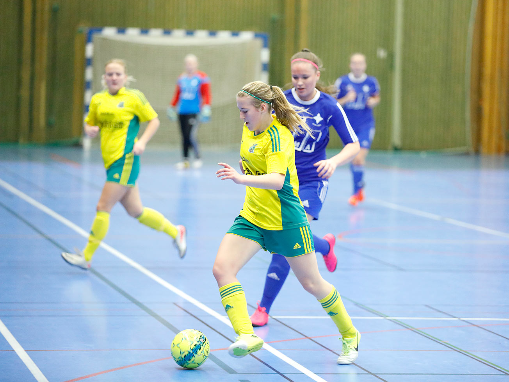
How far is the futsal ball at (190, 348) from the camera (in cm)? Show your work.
Edge pixels: (190, 328), (190, 368)
True span ≈ 20.6 cm
Span in the image = 368 − 328 = 40 px
Focal length ≈ 1430 px
Distance from the camera = focal length × true span ÷ span in the image = 1430 × 20.6 ÷ 40 = 736.5 cm
